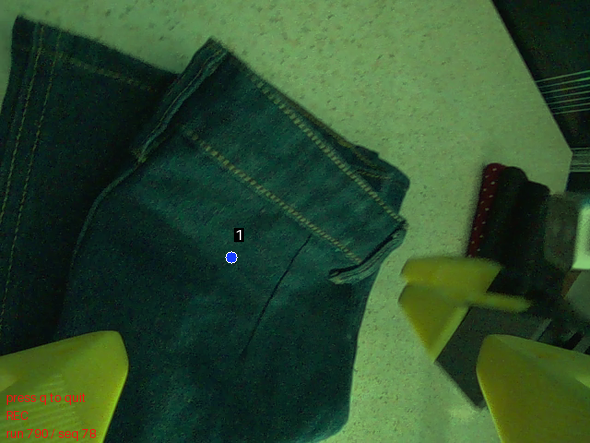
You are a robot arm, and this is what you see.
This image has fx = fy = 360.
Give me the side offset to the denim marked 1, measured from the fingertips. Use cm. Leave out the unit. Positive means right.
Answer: -3.7
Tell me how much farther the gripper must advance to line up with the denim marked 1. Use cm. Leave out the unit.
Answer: 9.6
